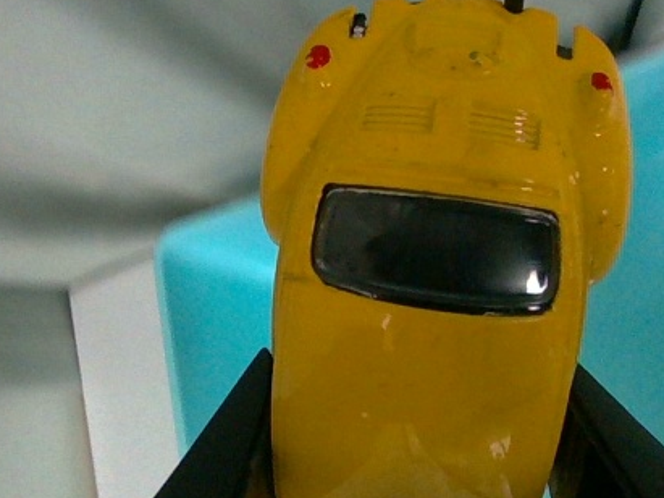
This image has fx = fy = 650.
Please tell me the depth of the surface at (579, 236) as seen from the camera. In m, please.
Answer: Around 0.07m.
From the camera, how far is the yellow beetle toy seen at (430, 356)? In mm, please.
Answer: Around 72mm.
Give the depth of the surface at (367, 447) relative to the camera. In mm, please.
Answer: Around 76mm.
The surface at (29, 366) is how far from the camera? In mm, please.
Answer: Around 391mm.
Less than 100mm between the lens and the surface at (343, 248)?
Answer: Yes.
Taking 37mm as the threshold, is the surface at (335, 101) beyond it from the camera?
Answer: Yes.
